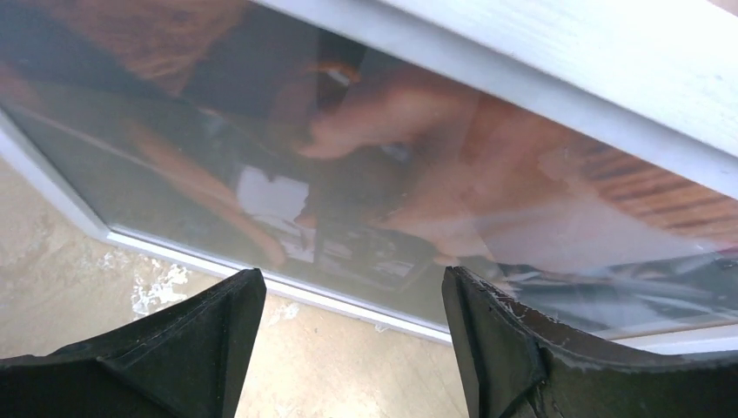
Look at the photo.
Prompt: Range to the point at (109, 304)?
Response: I'd estimate 13.1in.

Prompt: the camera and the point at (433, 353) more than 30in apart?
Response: no

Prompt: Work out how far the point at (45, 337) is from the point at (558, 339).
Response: I'd say 16.2in.

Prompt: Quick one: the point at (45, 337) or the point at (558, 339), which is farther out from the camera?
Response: The point at (45, 337) is further away.

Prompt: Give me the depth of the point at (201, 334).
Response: Approximately 3.7in.

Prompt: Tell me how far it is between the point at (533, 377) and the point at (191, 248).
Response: Estimated: 12.9in.

